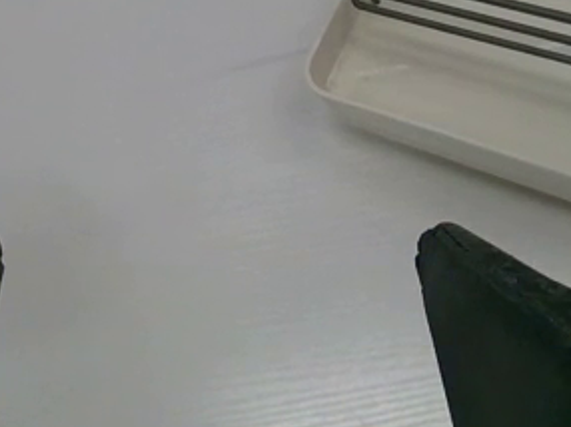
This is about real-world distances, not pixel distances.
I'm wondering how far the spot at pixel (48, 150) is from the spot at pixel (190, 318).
13.0 centimeters.

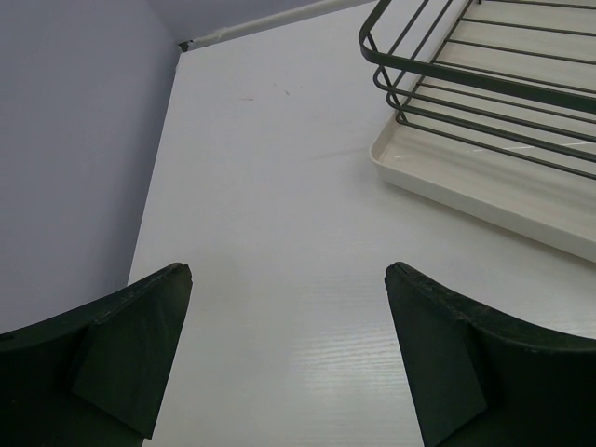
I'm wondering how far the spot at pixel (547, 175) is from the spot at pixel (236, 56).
42.1 centimeters.

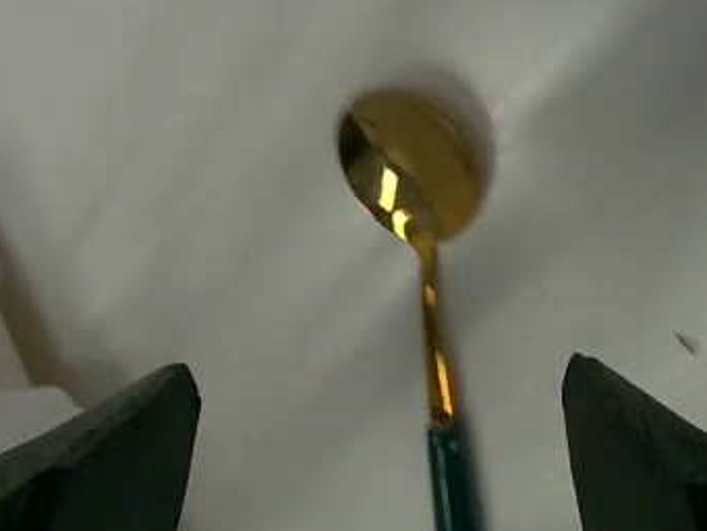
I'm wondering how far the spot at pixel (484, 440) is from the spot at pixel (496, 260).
6.0 centimeters.

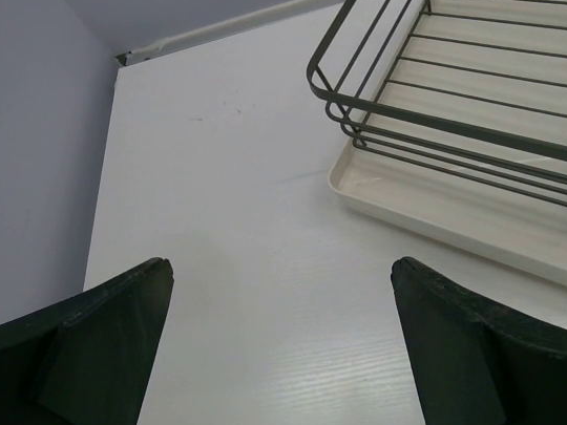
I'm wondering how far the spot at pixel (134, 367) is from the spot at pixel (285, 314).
24.9 centimeters.

